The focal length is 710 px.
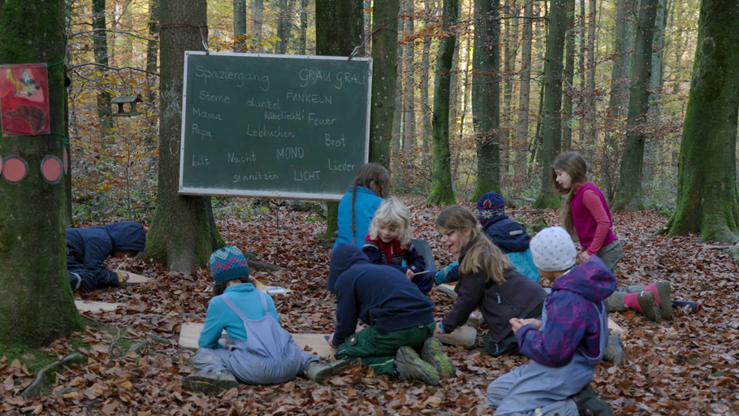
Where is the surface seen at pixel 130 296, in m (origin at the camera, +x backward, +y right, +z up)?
(-6.74, -2.32, -0.86)

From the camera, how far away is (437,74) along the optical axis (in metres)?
18.9

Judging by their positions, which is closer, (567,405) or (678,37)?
(567,405)

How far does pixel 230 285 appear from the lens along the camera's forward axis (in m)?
4.93

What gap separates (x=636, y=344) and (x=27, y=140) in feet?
16.4

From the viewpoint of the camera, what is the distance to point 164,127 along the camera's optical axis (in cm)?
805

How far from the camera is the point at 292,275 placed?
8516mm

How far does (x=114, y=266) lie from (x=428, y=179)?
16995 millimetres

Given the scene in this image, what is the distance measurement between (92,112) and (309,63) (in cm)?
1089

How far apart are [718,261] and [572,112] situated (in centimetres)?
1175

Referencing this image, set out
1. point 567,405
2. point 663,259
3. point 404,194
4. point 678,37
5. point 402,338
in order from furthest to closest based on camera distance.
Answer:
1. point 678,37
2. point 404,194
3. point 663,259
4. point 402,338
5. point 567,405

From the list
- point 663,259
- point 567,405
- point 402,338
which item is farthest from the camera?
point 663,259

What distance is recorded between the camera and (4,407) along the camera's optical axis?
13.2 feet

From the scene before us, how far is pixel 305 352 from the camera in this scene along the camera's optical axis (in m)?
5.28

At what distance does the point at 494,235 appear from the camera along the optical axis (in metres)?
6.57

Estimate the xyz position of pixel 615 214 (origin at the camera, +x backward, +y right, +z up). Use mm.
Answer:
(-17499, 5801, -168)

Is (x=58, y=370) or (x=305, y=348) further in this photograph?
(x=305, y=348)

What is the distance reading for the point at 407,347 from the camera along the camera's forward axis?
17.0 feet

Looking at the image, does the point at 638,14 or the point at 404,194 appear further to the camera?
the point at 404,194

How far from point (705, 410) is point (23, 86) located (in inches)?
193

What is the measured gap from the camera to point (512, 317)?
5608 millimetres

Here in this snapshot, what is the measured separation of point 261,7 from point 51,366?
20242 millimetres

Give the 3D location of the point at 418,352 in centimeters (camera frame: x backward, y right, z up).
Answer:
(-532, 36, -107)
